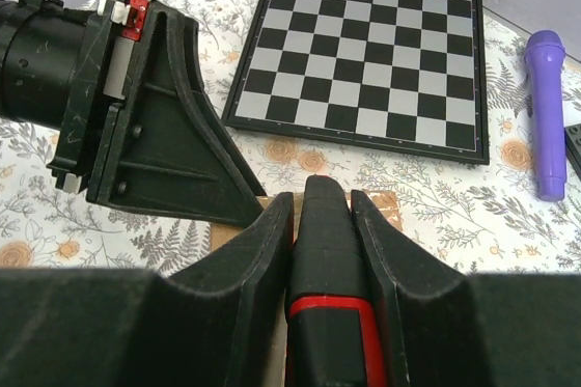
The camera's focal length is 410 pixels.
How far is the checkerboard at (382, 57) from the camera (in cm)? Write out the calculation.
Physical size ≈ 31.0 cm
Edges: (248, 37), (482, 72)
Size in the image = √((482 − 248)² + (72 − 37)²) = 237 px
Distance = focal length × physical size ÷ size in the image = 410 × 31.0 ÷ 237 = 53.6 cm
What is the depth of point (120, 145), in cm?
19.1
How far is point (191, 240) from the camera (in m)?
0.434
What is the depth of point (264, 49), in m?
0.530
